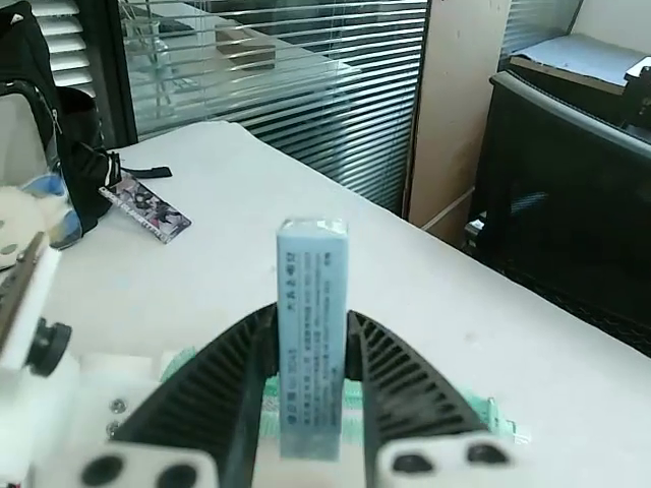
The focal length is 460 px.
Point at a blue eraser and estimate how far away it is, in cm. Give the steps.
Location: (312, 337)
Endpoints: (279, 339), (346, 339)
Apparent size = 346 − 279 = 67 px
Physical size ≈ 1.8 cm
Depth = focal length × physical size ÷ apparent size = 460 × 1.8 ÷ 67 = 12.4 cm
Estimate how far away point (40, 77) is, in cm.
44.0
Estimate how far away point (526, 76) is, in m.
1.511
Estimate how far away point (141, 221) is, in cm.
54.6
